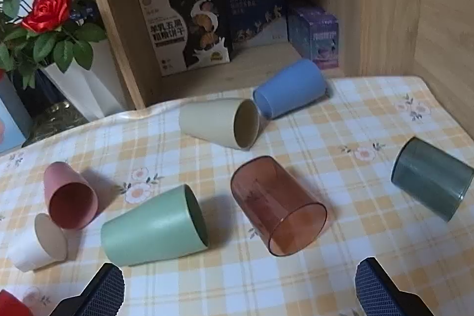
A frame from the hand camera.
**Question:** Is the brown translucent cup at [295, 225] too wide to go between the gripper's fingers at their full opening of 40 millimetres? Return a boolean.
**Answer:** True

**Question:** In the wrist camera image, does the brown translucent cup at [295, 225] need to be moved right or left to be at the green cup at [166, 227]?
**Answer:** Left

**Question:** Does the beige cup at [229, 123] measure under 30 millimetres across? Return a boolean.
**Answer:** False

